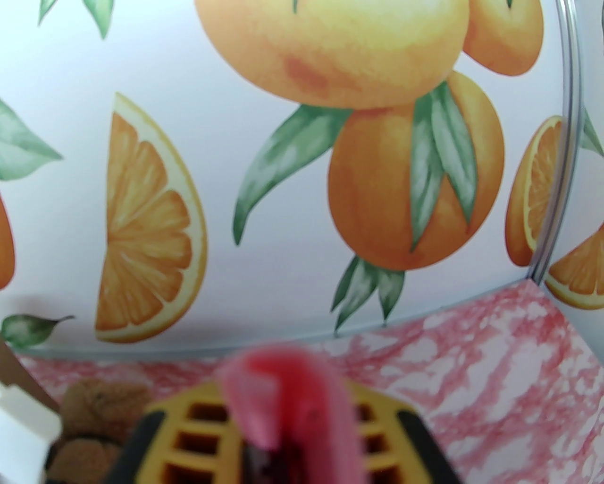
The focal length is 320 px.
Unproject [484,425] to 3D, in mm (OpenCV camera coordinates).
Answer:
(243, 238, 250)

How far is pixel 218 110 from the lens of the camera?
0.291 metres

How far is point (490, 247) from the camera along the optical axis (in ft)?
1.382

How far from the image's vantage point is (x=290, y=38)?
26.4 centimetres

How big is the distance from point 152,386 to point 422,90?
505mm

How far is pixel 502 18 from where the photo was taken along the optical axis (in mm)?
250

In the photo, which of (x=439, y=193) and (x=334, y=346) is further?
(x=334, y=346)

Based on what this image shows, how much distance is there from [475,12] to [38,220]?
2.024 ft

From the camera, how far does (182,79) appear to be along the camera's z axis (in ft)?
0.889

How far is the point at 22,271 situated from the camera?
1.130ft

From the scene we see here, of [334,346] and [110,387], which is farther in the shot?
[334,346]

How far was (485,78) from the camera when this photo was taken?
0.293 metres

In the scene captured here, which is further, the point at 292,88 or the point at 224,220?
the point at 224,220

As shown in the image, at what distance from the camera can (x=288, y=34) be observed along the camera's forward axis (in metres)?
0.262

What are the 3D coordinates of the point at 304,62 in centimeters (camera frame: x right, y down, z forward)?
(2.1, -16.1, 27.7)

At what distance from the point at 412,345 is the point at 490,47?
418 millimetres

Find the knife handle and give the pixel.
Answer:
(287, 393)

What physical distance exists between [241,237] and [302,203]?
79mm
